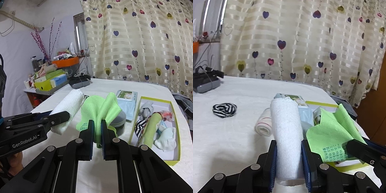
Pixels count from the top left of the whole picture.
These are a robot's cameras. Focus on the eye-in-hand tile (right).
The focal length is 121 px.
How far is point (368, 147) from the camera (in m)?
0.105
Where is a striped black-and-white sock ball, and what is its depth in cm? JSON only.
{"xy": [224, 110], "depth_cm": 31.9}
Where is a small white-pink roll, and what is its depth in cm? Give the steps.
Location: (264, 126)
Opposite edges: (262, 112), (263, 136)
Apparent size = sqrt((263 - 262)**2 + (136 - 112)**2) = 24 px
Actual size ~ 6.2 cm
Distance = focal length * actual size / apparent size = 121 * 6.2 / 24 = 31.3 cm
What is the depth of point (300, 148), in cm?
10.7
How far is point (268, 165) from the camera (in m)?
0.081
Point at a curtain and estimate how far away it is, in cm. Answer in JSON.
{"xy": [304, 32], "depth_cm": 67.2}
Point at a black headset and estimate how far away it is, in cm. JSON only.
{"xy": [205, 81], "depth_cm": 40.1}
